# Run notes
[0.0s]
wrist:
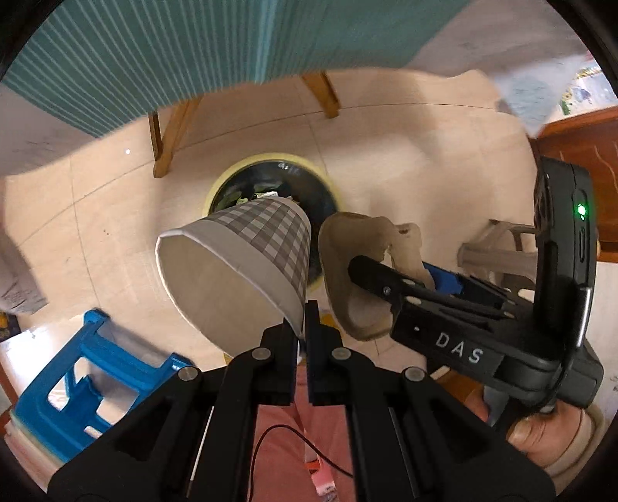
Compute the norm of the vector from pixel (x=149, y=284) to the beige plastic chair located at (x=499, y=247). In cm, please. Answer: 124.0 cm
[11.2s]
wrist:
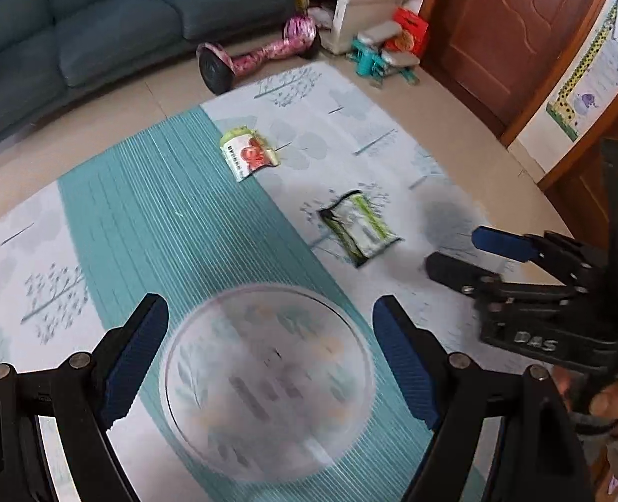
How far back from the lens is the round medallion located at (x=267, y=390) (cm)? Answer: 30.1 cm
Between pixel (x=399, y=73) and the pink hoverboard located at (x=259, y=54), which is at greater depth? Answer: pixel (x=399, y=73)
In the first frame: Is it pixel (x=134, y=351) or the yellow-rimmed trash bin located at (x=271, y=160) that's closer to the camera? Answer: the yellow-rimmed trash bin located at (x=271, y=160)
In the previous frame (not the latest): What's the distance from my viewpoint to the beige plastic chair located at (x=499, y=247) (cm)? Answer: 70.3 cm
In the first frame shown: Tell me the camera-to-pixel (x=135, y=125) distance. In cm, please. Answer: 55.4 cm
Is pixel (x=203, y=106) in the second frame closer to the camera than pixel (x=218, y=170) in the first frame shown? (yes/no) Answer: yes
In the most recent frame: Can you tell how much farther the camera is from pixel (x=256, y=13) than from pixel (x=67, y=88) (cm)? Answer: 35.2 cm
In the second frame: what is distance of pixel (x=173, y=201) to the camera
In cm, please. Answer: 36.3 cm
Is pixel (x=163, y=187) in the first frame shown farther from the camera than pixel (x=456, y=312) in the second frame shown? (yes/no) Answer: yes
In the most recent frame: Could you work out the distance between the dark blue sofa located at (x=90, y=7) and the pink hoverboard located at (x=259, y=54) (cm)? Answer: 117.6 cm
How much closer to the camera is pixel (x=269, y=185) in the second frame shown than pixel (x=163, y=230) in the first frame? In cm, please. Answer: 20.6 cm
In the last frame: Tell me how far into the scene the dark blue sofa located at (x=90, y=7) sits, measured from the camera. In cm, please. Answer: 104.8 cm
